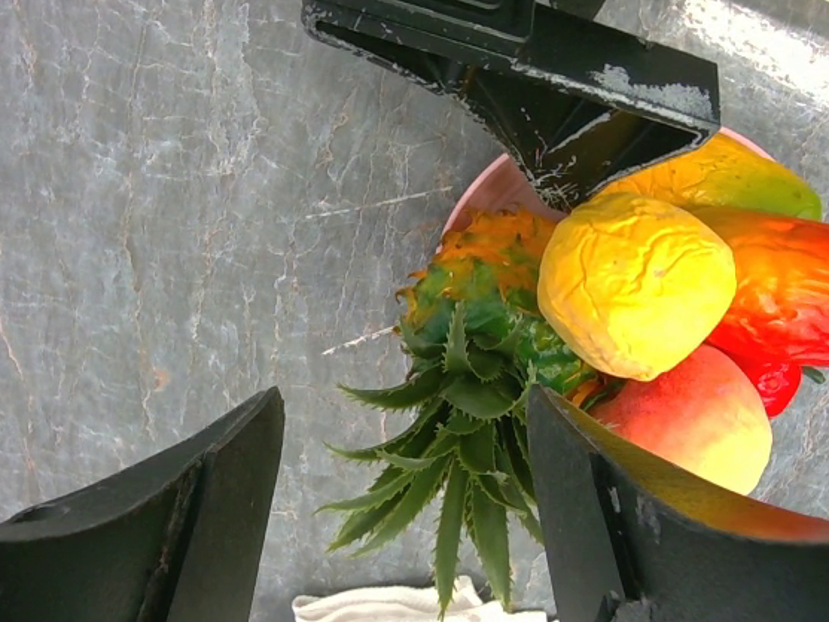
Would a ruler show the wrinkled yellow orange seen at (637, 279) as wider than 7.7 cm?
1) No
2) Yes
Answer: 1) No
Taking depth into account, what's the distance between the wrinkled yellow orange seen at (637, 279) and the pineapple seen at (479, 342)?
1) 2 cm
2) 15 cm
3) 7 cm
4) 4 cm
Answer: 3) 7 cm
